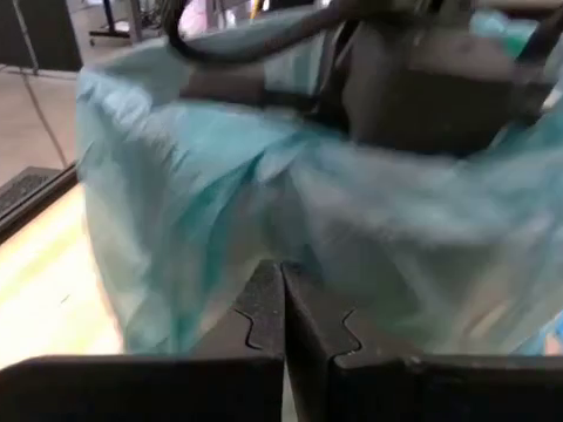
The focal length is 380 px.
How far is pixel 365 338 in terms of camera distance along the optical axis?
0.211 ft

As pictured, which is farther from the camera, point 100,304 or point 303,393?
point 100,304

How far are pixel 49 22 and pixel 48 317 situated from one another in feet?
11.961

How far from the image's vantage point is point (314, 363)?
67 mm

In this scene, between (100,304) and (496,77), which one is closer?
(496,77)

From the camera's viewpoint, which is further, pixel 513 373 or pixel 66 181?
pixel 66 181

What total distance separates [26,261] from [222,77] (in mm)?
361

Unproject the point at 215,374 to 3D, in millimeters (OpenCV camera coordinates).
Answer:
(-6, 15, 34)

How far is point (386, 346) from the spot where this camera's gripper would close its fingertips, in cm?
5.1

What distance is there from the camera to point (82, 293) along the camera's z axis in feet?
1.187

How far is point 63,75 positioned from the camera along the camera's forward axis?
343.5 cm

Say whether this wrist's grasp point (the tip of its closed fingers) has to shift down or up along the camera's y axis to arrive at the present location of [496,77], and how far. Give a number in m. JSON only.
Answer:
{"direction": "up", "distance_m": 0.062}

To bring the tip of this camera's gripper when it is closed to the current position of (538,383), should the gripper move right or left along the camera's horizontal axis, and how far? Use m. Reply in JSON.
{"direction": "right", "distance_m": 0.024}

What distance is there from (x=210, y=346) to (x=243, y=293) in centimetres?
2.2

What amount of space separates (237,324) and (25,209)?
0.488 metres

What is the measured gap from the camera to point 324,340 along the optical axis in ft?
0.208

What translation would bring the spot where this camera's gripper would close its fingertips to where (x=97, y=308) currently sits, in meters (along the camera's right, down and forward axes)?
(-0.176, 0.074, 0.238)

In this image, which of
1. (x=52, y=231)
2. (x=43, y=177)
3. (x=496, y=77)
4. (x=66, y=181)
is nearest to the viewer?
(x=496, y=77)

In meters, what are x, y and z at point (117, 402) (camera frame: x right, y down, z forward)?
(-0.015, 0.018, 0.034)

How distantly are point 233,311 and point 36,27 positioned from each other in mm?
3979

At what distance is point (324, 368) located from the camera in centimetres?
6.3

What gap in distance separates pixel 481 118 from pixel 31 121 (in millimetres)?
3324

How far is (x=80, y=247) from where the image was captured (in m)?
0.413

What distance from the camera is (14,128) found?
2.627 metres

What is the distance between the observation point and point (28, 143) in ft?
7.977

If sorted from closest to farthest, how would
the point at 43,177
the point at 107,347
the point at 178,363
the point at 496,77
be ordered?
the point at 178,363 < the point at 496,77 < the point at 107,347 < the point at 43,177

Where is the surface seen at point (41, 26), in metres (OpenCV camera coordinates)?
(-2.046, -1.580, 3.060)
